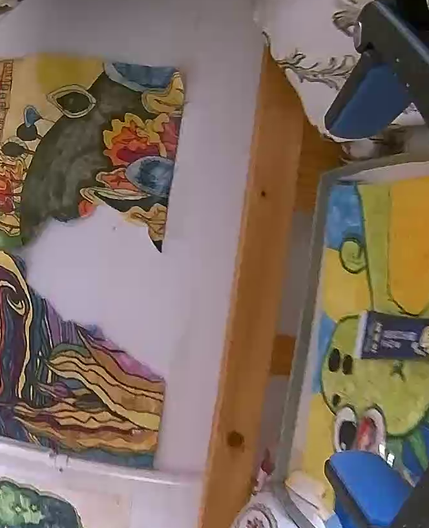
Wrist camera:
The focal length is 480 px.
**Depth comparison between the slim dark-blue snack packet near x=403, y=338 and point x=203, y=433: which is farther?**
point x=203, y=433

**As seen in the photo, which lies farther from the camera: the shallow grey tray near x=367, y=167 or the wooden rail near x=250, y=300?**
the wooden rail

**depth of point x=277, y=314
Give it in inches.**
21.2 inches

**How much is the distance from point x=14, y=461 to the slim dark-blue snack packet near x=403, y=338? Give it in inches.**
21.1 inches

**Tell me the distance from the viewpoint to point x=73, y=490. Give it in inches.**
23.5 inches

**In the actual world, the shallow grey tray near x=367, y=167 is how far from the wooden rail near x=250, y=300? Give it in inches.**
8.0 inches

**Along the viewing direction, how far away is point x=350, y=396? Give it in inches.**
17.5 inches

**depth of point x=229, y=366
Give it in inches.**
21.2 inches

